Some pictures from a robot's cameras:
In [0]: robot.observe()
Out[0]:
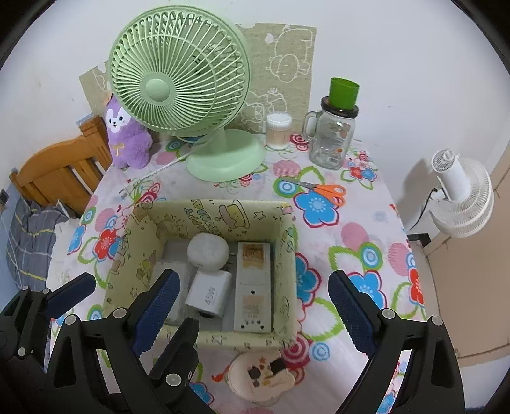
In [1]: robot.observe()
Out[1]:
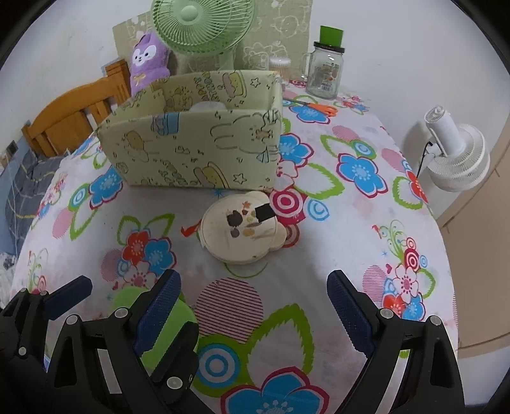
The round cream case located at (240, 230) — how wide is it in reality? 0.075 m
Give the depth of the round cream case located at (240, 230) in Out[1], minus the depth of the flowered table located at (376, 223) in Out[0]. -0.126 m
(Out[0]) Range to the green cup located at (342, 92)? 0.254 m
